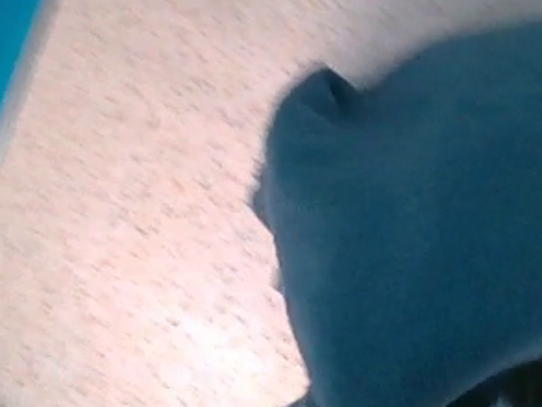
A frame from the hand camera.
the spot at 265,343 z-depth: 14.9 inches.
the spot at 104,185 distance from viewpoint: 18.2 inches.
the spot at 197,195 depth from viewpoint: 16.4 inches.
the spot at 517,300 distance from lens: 7.2 inches.
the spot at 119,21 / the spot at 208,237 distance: 6.3 inches.
